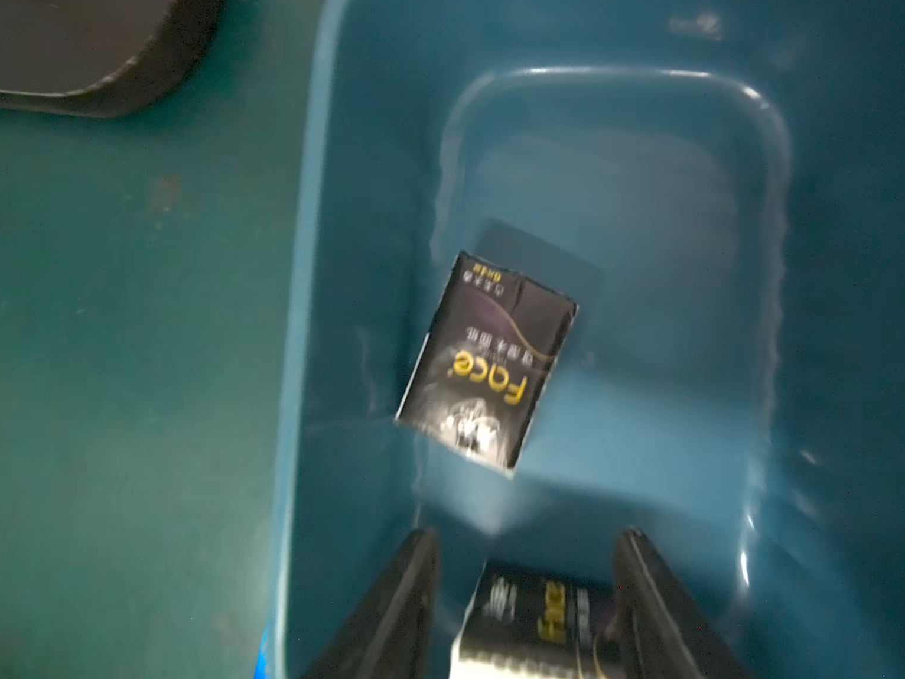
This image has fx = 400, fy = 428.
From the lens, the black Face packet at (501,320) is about 141mm away.
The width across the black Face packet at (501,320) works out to 46mm.
